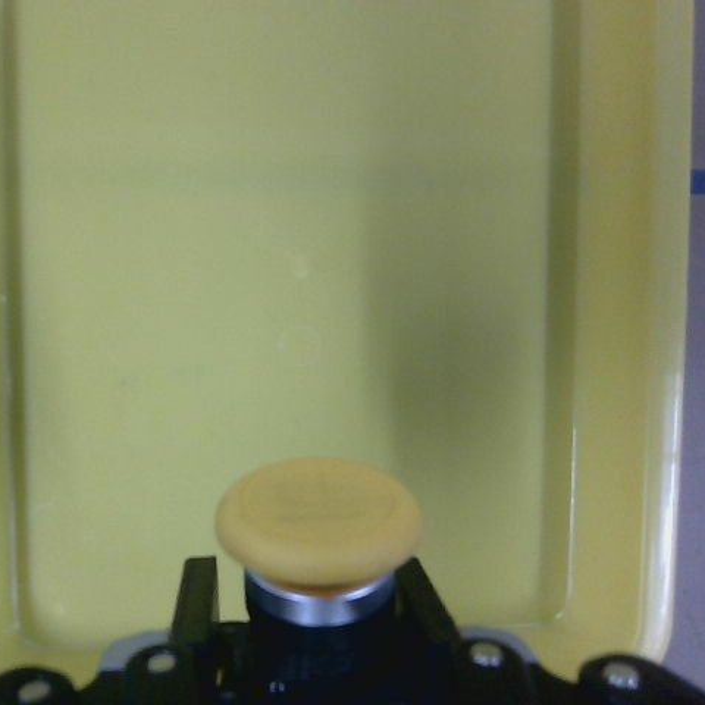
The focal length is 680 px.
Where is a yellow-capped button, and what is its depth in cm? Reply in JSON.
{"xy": [315, 525], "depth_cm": 13.5}
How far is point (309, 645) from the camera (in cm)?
12.0
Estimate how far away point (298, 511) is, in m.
0.139
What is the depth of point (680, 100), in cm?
22.9
